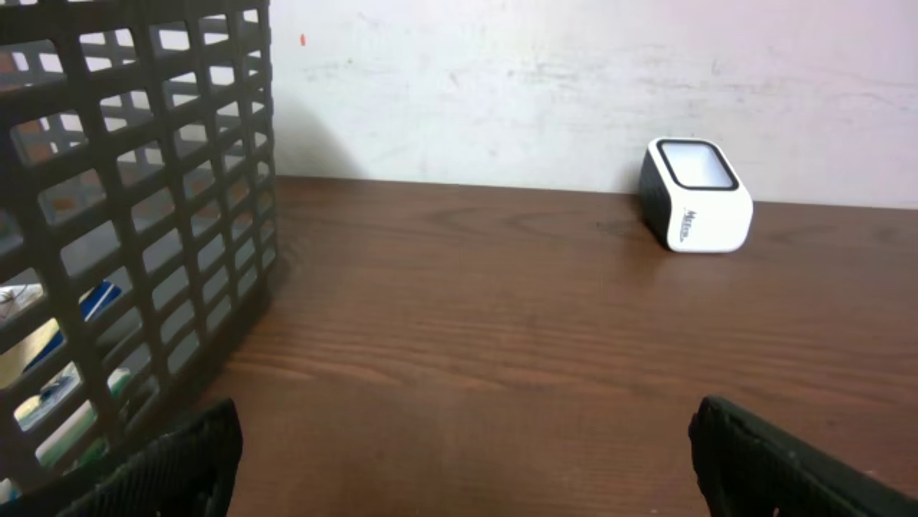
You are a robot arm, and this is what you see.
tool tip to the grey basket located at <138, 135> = 188 millimeters
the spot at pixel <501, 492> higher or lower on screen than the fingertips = lower
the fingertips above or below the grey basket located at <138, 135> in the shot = below
